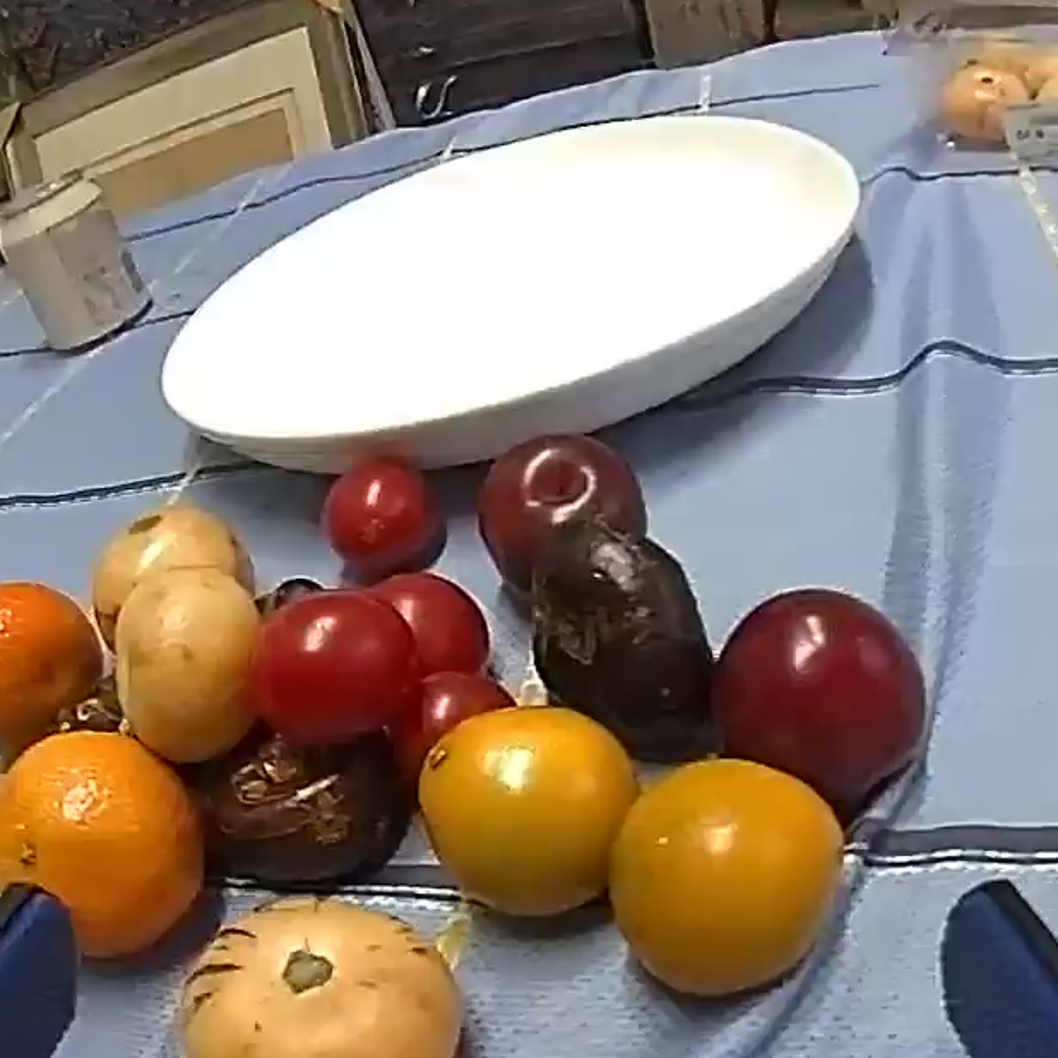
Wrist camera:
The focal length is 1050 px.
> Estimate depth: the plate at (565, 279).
39.9 cm
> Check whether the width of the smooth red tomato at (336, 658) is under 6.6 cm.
yes
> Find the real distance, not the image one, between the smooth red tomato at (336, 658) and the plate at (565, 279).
24.7 cm
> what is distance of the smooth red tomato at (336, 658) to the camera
20.0 cm
